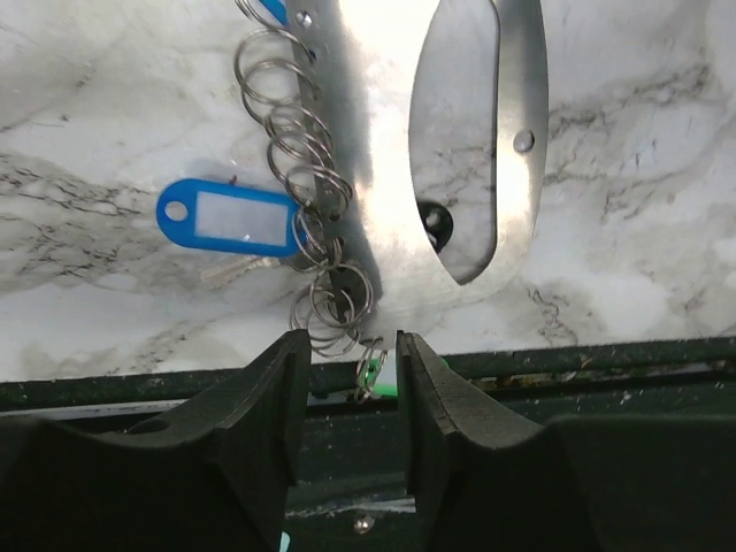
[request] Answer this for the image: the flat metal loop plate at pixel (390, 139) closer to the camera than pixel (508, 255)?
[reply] yes
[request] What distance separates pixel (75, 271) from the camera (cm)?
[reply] Close to 16.3 cm.
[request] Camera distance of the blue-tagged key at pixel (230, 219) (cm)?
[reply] Roughly 14.7 cm.
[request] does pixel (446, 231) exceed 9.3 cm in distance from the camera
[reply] yes
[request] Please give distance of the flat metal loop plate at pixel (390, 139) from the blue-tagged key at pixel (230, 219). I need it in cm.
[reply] Close to 6.0 cm.
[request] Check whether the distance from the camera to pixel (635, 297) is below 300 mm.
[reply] yes
